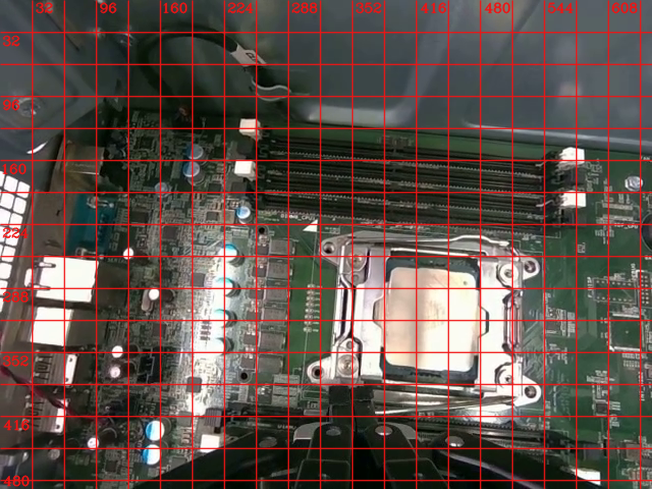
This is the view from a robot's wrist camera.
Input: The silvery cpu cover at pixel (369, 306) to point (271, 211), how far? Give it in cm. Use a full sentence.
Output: The straight-line distance between the silvery cpu cover at pixel (369, 306) and point (271, 211) is 6.3 cm.
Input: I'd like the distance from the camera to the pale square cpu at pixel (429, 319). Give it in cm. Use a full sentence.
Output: From the viewpoint of this photo, the pale square cpu at pixel (429, 319) is 17.5 cm away.
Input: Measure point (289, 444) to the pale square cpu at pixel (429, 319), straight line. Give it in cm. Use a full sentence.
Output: The actual distance between point (289, 444) and the pale square cpu at pixel (429, 319) is close to 9.1 cm.
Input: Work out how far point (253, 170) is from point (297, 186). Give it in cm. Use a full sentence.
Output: Point (253, 170) and point (297, 186) are 2.4 cm apart.
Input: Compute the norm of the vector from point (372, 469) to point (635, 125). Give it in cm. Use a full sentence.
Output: A straight line from point (372, 469) to point (635, 125) would be 18.8 cm long.
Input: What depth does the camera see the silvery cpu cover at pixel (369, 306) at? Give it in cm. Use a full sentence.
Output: The range from the camera to the silvery cpu cover at pixel (369, 306) is 17.7 cm.
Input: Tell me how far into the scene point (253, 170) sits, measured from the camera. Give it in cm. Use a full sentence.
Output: In this image, the depth of point (253, 170) is roughly 17.8 cm.
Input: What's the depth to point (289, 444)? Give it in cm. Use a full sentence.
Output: Point (289, 444) has a depth from the camera of 10.6 cm.
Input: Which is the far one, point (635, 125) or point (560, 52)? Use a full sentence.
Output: As for point (635, 125) and point (560, 52), the farther away is point (635, 125).
